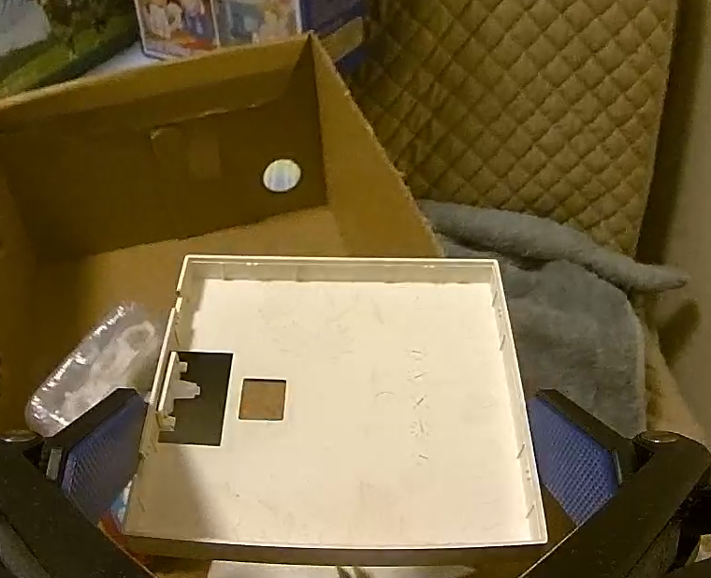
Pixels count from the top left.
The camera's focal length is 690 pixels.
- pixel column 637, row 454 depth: 9.6 centimetres.
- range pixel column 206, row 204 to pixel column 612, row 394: 43.5 centimetres.
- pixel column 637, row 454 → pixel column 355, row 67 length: 59.5 centimetres.
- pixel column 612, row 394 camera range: 65.6 centimetres.
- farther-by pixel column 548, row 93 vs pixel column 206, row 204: 27.2 centimetres.
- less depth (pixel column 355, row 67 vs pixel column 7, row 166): Pixel column 7, row 166.
